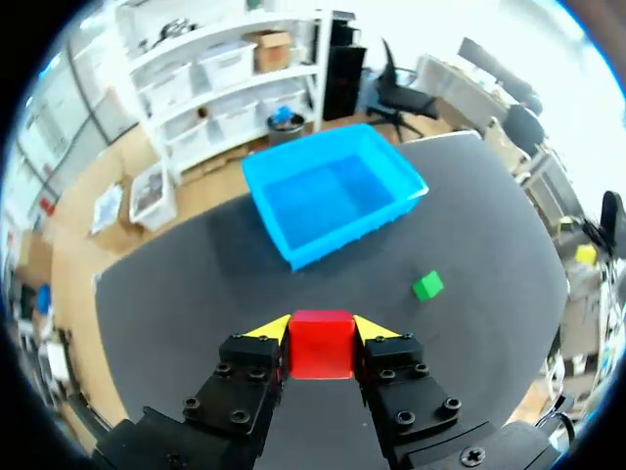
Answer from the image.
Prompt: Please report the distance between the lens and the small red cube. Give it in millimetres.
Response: 92

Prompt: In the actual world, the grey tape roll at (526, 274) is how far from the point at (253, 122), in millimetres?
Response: Grey tape roll not found

